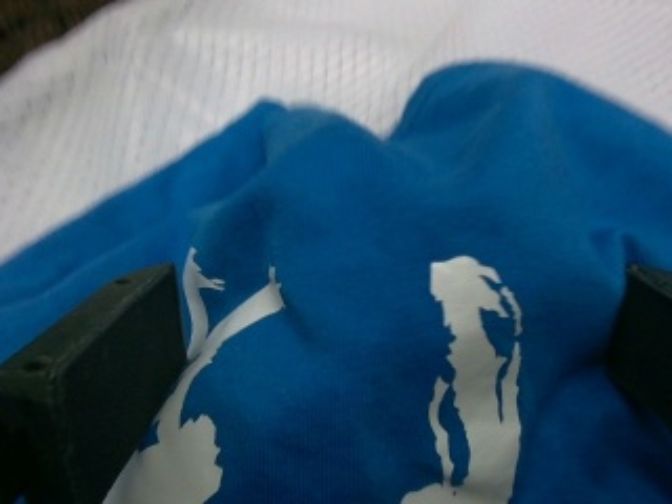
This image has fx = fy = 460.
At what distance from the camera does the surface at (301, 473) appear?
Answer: ~8.2 centimetres
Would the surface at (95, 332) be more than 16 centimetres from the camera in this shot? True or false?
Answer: False
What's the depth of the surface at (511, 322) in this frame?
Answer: ~8.5 centimetres
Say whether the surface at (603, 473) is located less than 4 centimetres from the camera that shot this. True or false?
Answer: False
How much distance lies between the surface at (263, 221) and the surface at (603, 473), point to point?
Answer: ~8.6 centimetres
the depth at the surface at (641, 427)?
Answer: ~8.4 centimetres
